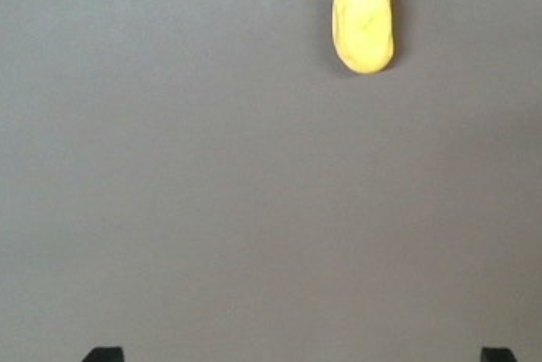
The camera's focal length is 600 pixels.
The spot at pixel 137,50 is 0 mm above the table.
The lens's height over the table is 600 mm.
